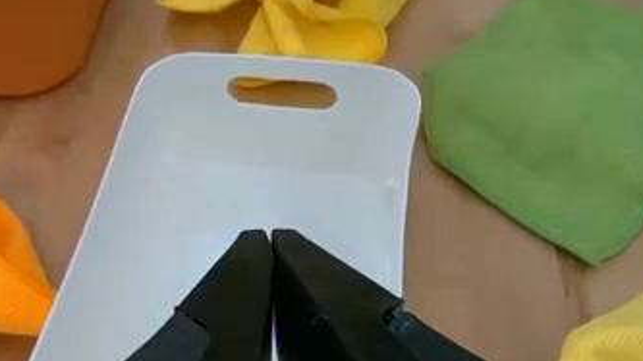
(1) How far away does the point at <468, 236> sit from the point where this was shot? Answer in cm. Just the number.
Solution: 35.0
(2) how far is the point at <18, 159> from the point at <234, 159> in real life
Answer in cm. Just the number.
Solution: 14.1
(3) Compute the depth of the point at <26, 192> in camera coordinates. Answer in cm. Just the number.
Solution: 35.5
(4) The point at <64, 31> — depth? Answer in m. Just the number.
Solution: 0.377
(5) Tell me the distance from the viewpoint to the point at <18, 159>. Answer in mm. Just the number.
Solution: 369
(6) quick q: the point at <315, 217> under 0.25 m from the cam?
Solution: No
